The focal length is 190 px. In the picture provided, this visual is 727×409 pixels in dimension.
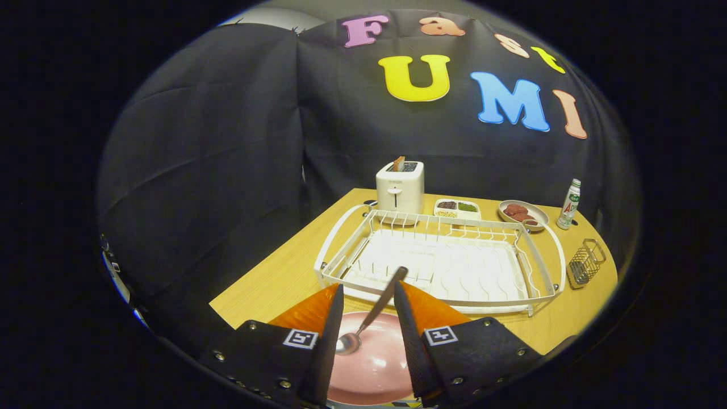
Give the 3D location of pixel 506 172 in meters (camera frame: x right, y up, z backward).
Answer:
(0.597, 0.197, -0.631)

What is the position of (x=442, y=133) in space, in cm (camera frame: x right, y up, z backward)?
(30.5, 37.6, -66.9)

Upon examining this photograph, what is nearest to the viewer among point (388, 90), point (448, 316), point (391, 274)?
point (448, 316)

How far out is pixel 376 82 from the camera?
0.647 meters

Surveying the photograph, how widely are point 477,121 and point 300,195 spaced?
943 millimetres

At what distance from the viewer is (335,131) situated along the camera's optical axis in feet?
2.698

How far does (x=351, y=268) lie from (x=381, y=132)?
672 mm

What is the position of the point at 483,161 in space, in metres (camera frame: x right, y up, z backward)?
(0.481, 0.245, -0.658)

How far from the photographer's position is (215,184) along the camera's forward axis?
1.745 ft

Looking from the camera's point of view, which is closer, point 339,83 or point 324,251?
point 324,251

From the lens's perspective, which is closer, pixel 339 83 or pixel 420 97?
pixel 420 97

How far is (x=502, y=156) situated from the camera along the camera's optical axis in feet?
2.005

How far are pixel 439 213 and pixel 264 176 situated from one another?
2.428 ft

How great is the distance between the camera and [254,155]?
658mm

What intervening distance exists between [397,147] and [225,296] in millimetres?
851

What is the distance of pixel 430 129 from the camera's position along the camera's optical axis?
2.233 ft

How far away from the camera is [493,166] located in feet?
2.120

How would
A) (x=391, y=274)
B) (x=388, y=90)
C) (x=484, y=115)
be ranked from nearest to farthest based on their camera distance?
(x=391, y=274) < (x=484, y=115) < (x=388, y=90)

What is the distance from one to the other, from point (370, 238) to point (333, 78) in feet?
2.921

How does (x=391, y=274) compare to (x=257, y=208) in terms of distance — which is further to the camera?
(x=257, y=208)

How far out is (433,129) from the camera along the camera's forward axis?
676 mm

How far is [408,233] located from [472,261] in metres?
0.193

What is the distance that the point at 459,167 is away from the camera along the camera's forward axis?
707 millimetres
